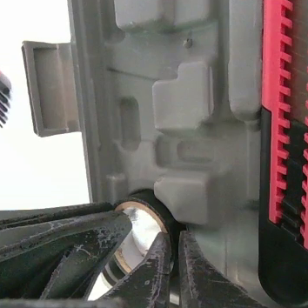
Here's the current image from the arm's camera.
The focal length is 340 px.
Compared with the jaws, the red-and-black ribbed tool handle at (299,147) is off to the right.
